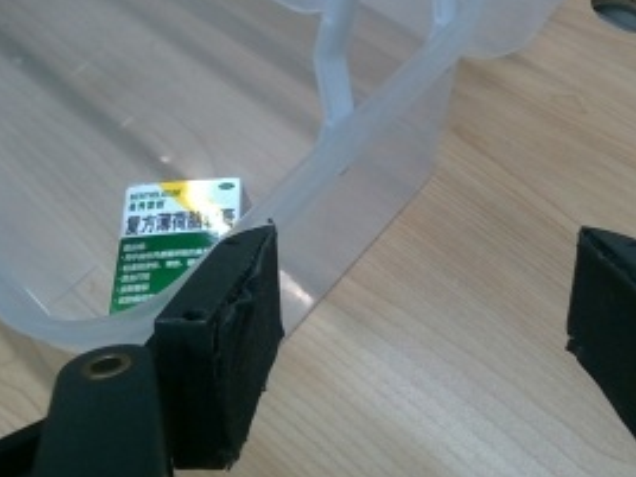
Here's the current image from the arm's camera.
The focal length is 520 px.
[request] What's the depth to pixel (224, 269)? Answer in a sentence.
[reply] Relative to the camera, pixel (224, 269) sits at a depth of 8.5 centimetres.
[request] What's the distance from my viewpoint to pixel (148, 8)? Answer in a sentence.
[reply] The scene depth at pixel (148, 8) is 33.7 centimetres.
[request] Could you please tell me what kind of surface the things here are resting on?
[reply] A light wood-grain surface
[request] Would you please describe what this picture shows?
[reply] A close-up view past dark gripper fingers shows a clear plastic bin on a wood-grain surface, with a small green, white and yellow box with Chinese writing on it.
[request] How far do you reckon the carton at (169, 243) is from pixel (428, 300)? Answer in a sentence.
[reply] From the carton at (169, 243) to pixel (428, 300) it is 11.2 centimetres.
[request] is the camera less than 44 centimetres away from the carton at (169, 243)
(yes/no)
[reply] yes
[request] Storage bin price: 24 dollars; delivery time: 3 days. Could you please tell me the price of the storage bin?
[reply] The storage bin costs 24 dollars.
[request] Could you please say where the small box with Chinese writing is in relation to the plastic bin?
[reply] Inside the clear bin
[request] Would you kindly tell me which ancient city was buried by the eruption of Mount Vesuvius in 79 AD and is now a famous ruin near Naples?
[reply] Pompeii was buried by the eruption of Mount Vesuvius in 79 AD.
